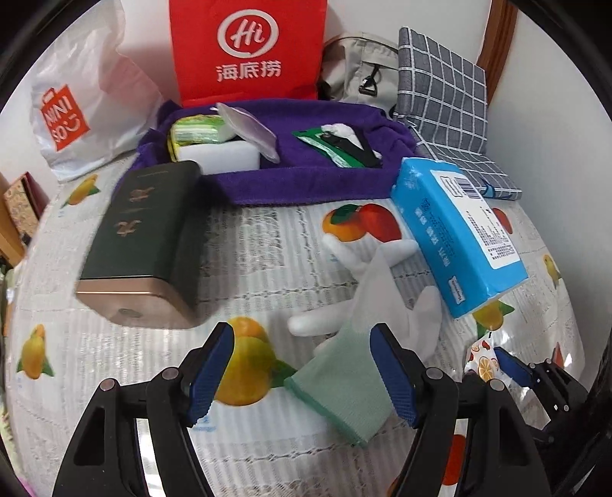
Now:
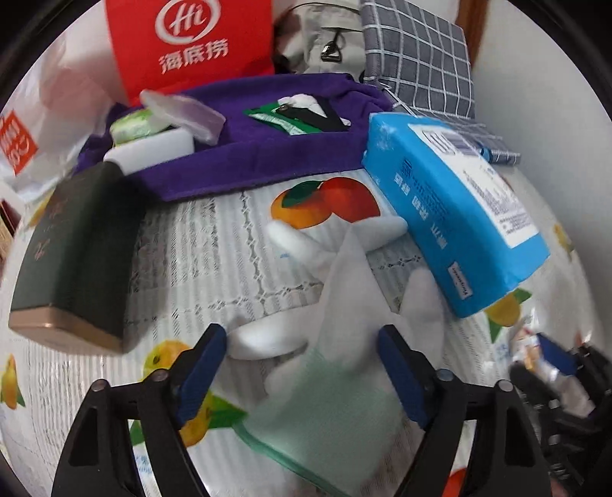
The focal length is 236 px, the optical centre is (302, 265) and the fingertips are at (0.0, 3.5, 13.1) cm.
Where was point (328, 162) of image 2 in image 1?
[366, 192]
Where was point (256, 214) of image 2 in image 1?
[310, 226]
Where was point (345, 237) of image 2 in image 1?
[375, 252]
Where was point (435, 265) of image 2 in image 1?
[439, 278]
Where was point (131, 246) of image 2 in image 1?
[201, 238]
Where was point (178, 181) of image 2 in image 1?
[248, 190]
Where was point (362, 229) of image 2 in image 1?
[388, 248]
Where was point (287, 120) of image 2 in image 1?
[329, 147]
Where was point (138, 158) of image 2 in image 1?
[212, 162]
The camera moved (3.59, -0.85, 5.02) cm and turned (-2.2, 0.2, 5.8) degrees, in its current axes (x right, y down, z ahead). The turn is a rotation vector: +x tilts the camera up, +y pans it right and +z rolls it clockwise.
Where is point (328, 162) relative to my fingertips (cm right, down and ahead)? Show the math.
Same point in image 1: (366, 192)
Lens distortion: too large to triangulate
Depth ≈ 18.2 cm
Right of the camera ≈ 2.2 cm
Down from the camera ≈ -8.6 cm
From the fingertips = (right, down, depth) - fingertips = (2.2, -8.6, 18.2) - (0.0, 3.5, 13.1) = (2.2, -12.1, 5.1) cm
Between the fingers? no
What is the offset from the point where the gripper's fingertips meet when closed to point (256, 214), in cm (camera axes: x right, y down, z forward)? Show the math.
Same point in image 1: (310, 226)
Lens distortion: small
Without the rotation = (310, 226) rotated by (2.2, -0.2, -5.8) degrees = (305, 216)
Shift in x = 305 - 256 = 49 px
Pixels from centre = 305 - 302 = 3 px
Depth = (focal length * move right - pixels from centre * move ahead) / shift = (236 * 3.59 - 3 * 5.02) / 49 = (847.24 - 15.06) / 49 = 832.18 / 49 = 17.0 cm
Right of the camera ≈ -3.4 cm
Down from the camera ≈ -3.8 cm
From the fingertips = (right, down, depth) - fingertips = (-3.4, -3.8, 17.0) - (0.0, 3.5, 13.1) = (-3.4, -7.3, 3.9) cm
Between the fingers? no
